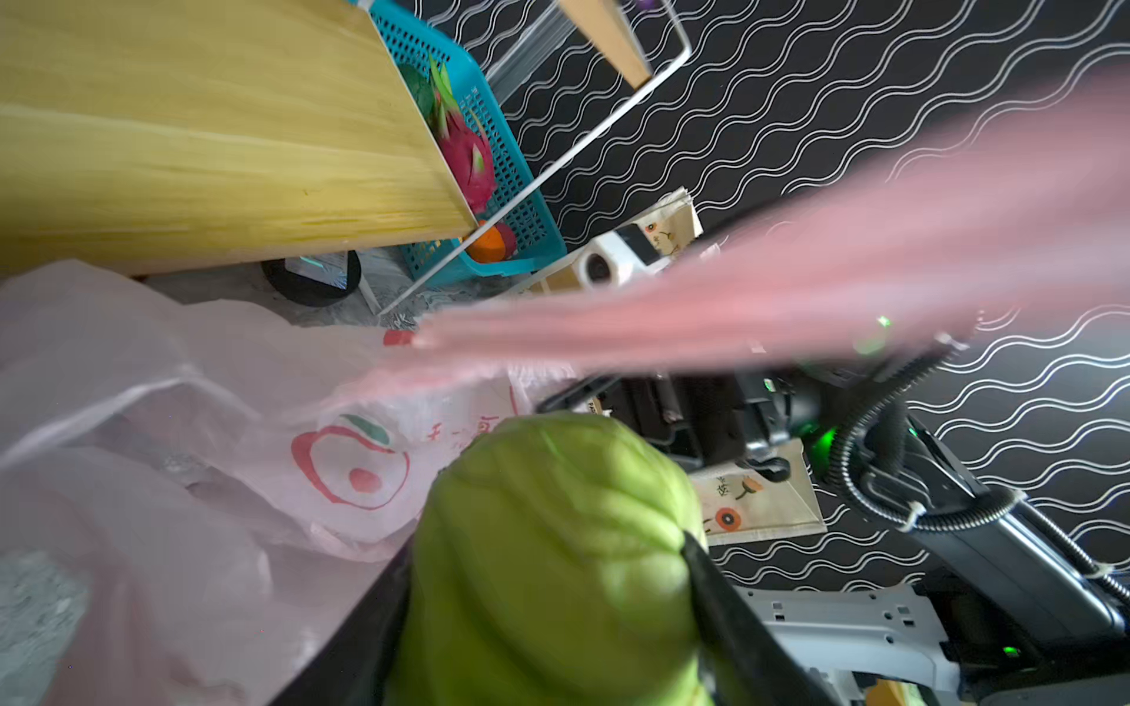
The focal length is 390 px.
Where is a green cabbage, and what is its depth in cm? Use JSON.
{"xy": [578, 550], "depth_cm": 7.1}
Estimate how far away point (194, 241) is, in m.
0.166
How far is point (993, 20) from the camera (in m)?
0.444
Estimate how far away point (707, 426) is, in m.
0.194
